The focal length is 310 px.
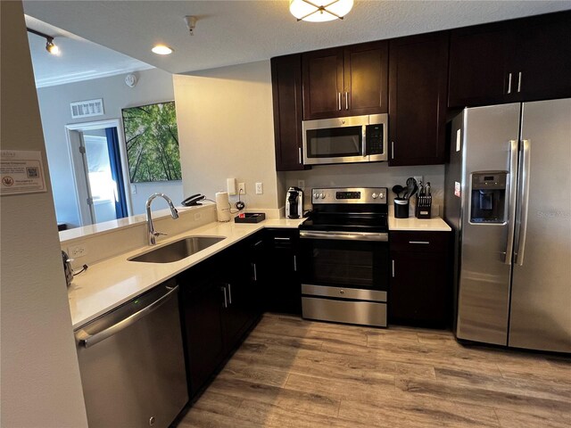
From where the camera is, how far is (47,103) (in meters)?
4.47

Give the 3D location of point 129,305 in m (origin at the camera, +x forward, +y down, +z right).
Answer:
(1.33, 0.39, -0.67)

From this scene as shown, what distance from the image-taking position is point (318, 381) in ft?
6.52

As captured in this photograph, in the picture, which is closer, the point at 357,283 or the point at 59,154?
the point at 357,283

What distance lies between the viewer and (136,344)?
137 cm

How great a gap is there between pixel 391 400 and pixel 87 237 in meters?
1.99

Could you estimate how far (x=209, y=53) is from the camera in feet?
8.64

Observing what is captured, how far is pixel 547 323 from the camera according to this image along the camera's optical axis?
210 centimetres

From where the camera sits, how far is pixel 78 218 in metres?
4.74

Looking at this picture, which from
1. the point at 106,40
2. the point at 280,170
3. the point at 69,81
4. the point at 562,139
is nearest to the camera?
the point at 562,139

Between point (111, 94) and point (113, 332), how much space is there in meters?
4.02

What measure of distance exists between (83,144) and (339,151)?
410 centimetres

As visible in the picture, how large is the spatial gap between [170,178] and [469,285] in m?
3.61

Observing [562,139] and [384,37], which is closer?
[562,139]

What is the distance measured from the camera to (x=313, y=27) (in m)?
2.24

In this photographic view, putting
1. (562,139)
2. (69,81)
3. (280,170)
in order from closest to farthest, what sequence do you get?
(562,139) → (280,170) → (69,81)

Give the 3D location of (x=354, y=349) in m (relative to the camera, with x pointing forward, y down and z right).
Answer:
(2.31, 1.02, 0.52)

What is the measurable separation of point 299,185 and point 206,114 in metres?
1.20

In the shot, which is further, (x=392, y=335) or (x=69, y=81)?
(x=69, y=81)

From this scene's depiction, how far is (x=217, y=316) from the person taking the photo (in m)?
2.01

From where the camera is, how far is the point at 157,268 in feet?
5.44

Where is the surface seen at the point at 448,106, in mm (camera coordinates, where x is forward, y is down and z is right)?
(2455, -854, 1294)

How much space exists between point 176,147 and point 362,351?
331 cm
